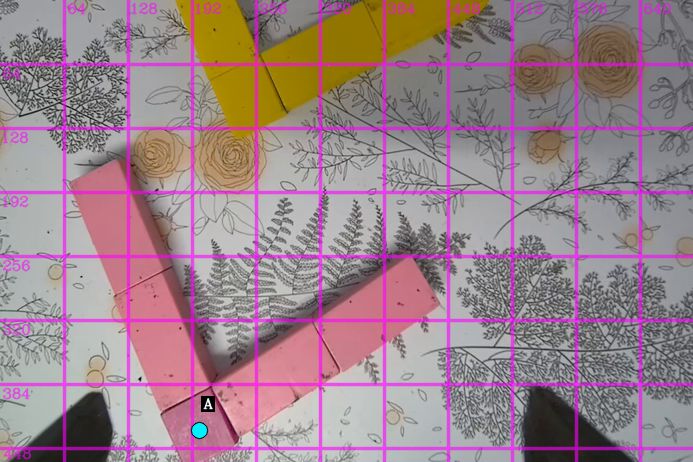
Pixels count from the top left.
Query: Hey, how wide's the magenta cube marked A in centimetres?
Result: 3.0
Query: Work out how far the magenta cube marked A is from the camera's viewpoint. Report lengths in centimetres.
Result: 21.6
